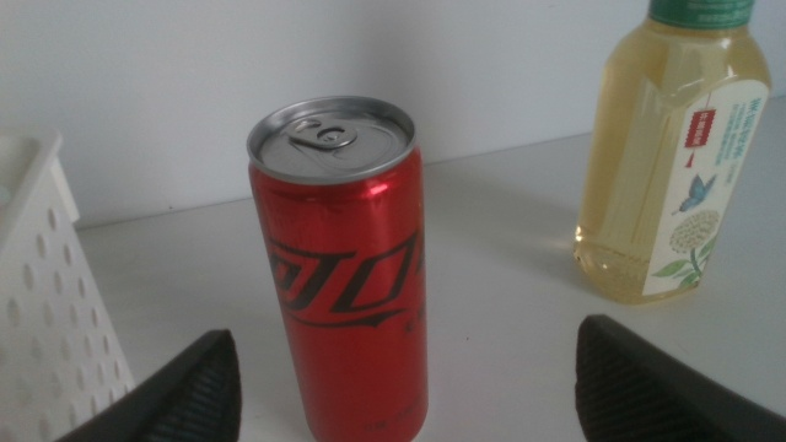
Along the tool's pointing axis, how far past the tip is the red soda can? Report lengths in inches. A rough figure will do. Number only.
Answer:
2
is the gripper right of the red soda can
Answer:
Yes.
